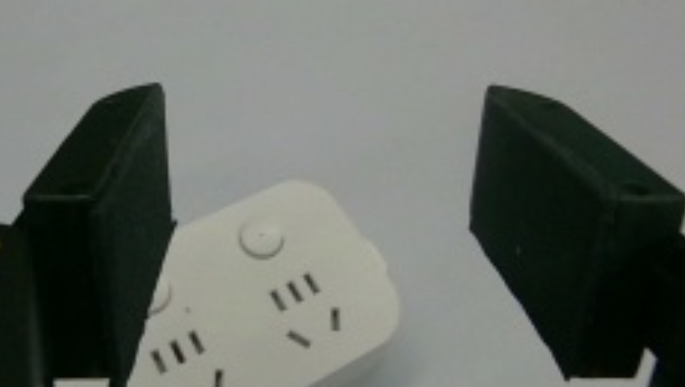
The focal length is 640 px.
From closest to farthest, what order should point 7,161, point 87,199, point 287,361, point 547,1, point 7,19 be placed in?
point 87,199, point 287,361, point 7,161, point 7,19, point 547,1

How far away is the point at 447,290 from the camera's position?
25.9 centimetres

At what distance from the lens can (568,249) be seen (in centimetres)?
8.8

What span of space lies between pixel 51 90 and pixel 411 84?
0.170 metres

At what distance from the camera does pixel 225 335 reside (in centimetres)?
20.1

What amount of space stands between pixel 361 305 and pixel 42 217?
14.9cm

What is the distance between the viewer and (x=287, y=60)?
1.021ft

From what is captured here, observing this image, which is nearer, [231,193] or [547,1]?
[231,193]

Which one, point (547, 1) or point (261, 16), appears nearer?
point (261, 16)

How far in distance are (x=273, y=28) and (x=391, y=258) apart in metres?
0.136

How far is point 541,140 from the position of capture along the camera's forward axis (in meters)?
0.094

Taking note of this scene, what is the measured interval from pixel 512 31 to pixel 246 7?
5.52 inches

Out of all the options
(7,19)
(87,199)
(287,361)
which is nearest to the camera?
(87,199)

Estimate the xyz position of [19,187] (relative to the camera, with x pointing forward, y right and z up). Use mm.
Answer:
(253, -134, 2)

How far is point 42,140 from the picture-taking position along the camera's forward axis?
0.266 meters

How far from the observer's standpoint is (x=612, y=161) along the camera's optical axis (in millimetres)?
87

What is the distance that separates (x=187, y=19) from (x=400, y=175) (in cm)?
13.5

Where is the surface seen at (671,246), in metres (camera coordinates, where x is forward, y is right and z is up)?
(0.082, 0.040, -0.006)

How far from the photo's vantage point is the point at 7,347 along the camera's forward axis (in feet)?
0.191

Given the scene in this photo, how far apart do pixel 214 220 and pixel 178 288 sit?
0.089 feet

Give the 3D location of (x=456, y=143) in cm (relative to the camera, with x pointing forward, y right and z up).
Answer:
(29.8, 5.1, 2.3)

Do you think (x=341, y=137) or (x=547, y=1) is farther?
(x=547, y=1)

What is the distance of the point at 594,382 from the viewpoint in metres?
0.247
